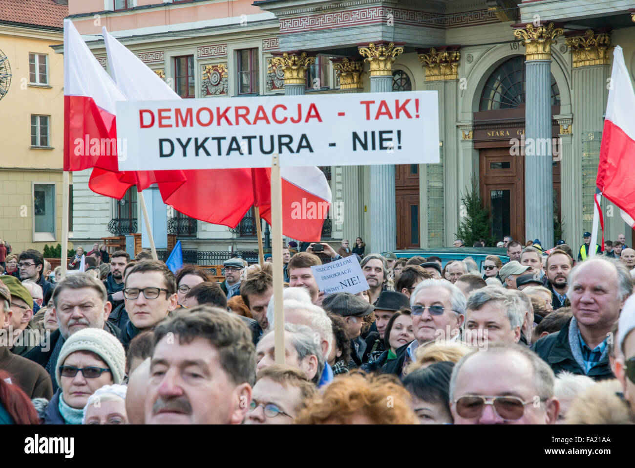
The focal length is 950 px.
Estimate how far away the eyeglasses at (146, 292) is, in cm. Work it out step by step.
Edges: (123, 292), (167, 292)
Physical size ≈ 30.8 cm
Apparent size = 167 − 123 = 44 px
Depth = focal length × physical size ÷ apparent size = 950 × 30.8 ÷ 44 = 665.0 cm
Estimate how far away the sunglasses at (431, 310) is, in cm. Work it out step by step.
Edges: (410, 310), (444, 310)
Physical size ≈ 21.3 cm
Apparent size = 444 − 410 = 34 px
Depth = focal length × physical size ÷ apparent size = 950 × 21.3 ÷ 34 = 595.1 cm
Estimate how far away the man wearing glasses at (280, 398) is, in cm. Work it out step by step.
Edges: (251, 392), (317, 392)
Physical size ≈ 27.4 cm
Apparent size = 317 − 251 = 66 px
Depth = focal length × physical size ÷ apparent size = 950 × 27.4 ÷ 66 = 394.4 cm
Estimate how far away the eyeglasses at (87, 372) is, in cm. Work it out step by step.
Edges: (58, 370), (110, 372)
Physical size ≈ 26.1 cm
Apparent size = √((110 − 58)² + (372 − 370)²) = 52 px
Depth = focal length × physical size ÷ apparent size = 950 × 26.1 ÷ 52 = 476.8 cm
